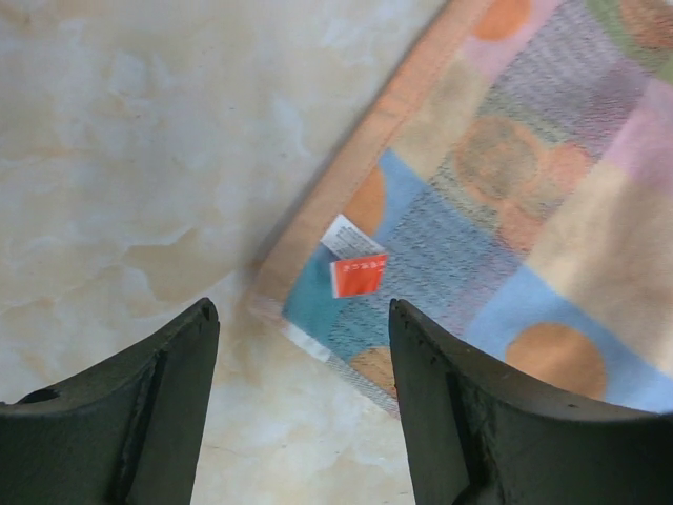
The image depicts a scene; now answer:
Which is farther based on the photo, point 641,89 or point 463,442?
point 641,89

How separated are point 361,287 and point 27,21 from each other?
0.17m

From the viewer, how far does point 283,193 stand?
0.20m

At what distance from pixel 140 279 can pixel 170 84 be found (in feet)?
0.26

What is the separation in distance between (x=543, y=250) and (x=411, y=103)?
0.09m

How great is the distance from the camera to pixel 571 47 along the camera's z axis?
0.756 feet

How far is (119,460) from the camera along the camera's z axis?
6.8 cm

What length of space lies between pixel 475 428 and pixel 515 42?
202 mm

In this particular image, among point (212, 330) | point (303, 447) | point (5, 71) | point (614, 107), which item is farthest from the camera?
point (614, 107)

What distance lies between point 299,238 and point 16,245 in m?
0.11

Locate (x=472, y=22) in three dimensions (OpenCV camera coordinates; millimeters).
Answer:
(62, -106, 213)

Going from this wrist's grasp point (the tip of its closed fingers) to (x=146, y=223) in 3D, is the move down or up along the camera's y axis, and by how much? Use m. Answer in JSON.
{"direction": "up", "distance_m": 0.031}

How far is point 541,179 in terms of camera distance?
22.3 centimetres

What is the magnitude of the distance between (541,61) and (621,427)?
0.731 ft

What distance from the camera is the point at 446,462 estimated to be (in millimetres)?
94

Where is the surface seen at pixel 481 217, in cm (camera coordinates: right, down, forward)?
(6.9, -1.7, 22.3)

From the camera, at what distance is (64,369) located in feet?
0.57

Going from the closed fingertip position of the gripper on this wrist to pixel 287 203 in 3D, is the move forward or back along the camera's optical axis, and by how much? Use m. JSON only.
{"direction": "forward", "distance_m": 0.047}

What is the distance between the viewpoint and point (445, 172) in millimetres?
216

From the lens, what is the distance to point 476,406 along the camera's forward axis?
0.255ft

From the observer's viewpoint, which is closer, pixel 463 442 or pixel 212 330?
pixel 463 442

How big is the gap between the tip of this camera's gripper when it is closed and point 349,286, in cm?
5.0

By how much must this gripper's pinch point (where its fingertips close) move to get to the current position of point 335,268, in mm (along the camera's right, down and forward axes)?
(11, -12, 43)

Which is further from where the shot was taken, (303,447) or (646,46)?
(646,46)

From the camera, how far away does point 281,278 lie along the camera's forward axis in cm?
19.7

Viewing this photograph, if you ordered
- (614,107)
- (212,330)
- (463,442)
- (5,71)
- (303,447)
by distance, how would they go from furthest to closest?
(614,107) → (303,447) → (5,71) → (212,330) → (463,442)

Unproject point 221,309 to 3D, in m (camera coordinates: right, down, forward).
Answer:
(-0.049, 0.024, 0.191)
